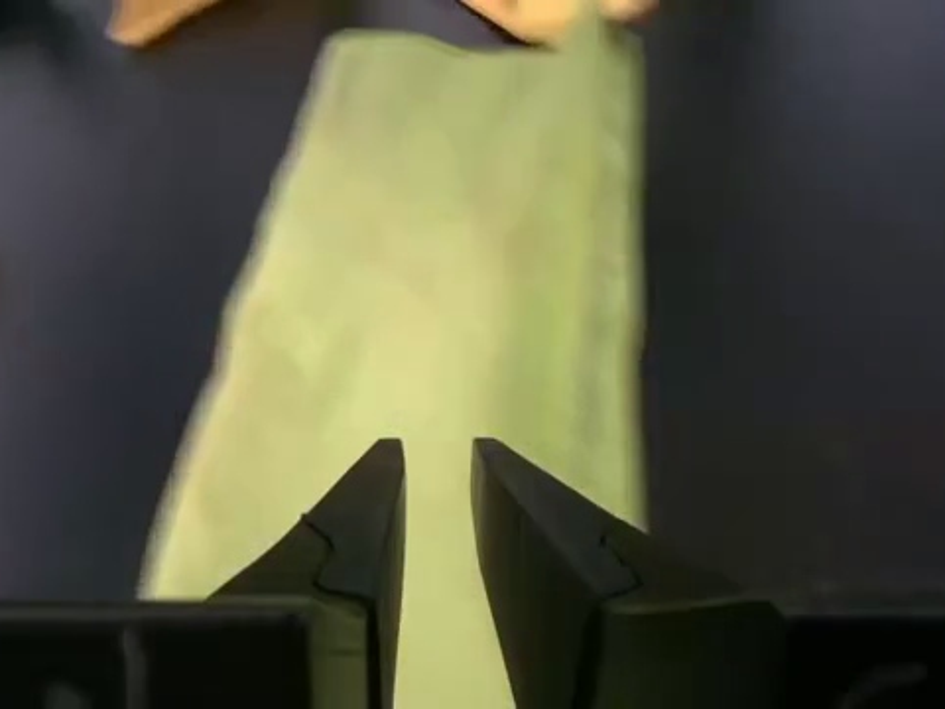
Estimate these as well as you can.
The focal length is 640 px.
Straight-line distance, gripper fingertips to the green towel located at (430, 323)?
Approximately 12.3 cm.
